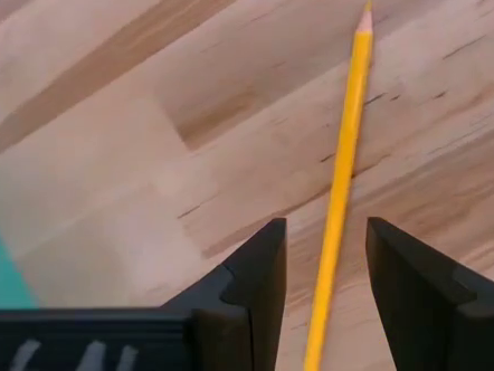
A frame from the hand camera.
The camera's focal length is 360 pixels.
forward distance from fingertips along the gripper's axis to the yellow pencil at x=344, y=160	5.5 cm.
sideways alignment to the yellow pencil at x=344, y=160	Right by 1.0 cm.
